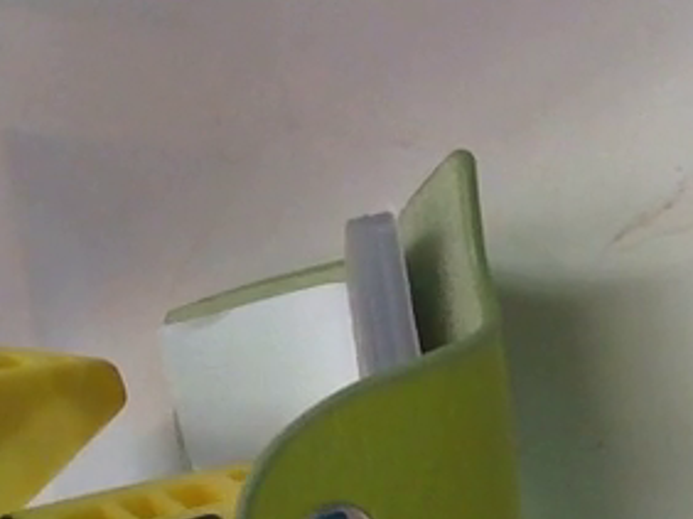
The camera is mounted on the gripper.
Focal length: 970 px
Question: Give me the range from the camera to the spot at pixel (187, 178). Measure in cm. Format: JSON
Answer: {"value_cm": 29.5}

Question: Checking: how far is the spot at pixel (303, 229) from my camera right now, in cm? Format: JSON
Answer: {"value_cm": 24.5}

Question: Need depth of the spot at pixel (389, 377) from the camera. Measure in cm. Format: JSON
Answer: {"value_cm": 11.5}

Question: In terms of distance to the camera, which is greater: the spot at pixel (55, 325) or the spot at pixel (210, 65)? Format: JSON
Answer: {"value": "spot at pixel (55, 325)"}

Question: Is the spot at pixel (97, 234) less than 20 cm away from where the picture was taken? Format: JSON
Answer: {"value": false}

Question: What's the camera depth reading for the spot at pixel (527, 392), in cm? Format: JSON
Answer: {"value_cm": 18.3}

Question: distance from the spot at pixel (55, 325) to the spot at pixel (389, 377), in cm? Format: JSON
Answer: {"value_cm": 29.8}

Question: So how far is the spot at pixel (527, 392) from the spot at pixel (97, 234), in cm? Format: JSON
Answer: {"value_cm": 21.0}

